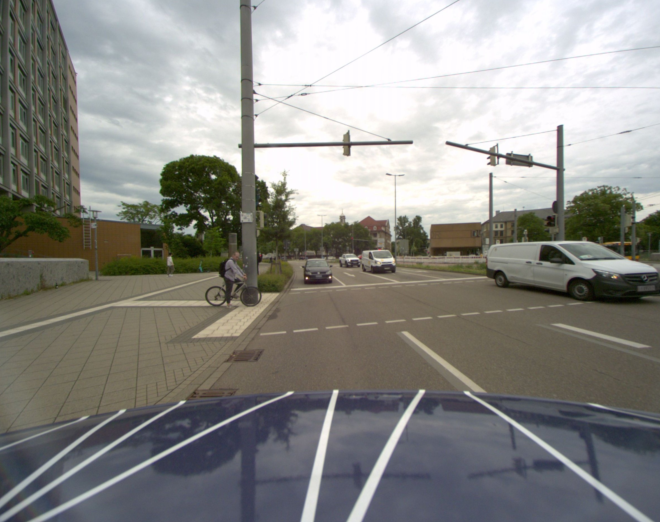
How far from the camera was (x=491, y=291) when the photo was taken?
420 inches

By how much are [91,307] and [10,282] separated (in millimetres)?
3725

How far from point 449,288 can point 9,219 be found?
2994 cm

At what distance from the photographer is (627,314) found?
6.24 metres

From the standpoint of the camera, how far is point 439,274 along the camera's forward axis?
18.5m

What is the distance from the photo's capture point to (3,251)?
19.4 metres

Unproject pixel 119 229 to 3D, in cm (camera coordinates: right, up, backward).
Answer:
(-2133, 320, -2655)

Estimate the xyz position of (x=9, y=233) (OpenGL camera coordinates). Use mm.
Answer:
(-26504, 2242, -21908)

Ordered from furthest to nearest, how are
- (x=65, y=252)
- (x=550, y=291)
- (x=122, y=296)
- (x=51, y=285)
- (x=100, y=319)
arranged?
(x=65, y=252) → (x=51, y=285) → (x=122, y=296) → (x=550, y=291) → (x=100, y=319)

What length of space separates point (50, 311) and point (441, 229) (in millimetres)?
53633

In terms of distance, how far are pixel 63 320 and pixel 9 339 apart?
1494 millimetres

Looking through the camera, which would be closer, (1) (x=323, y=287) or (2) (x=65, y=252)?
(1) (x=323, y=287)

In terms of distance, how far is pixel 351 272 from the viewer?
2471 centimetres

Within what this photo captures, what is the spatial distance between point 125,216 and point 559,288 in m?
83.8

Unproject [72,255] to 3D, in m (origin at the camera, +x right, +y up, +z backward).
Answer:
(-23.84, 0.53, -24.35)

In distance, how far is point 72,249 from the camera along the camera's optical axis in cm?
2435

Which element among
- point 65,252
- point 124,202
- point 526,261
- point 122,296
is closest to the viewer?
point 526,261

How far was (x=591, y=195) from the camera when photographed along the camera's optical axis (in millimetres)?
70445

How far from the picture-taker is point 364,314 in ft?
24.0

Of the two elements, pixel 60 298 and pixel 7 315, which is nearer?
pixel 7 315

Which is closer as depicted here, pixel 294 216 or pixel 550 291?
pixel 550 291

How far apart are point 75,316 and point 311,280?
9.40 meters

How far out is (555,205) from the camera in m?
11.6
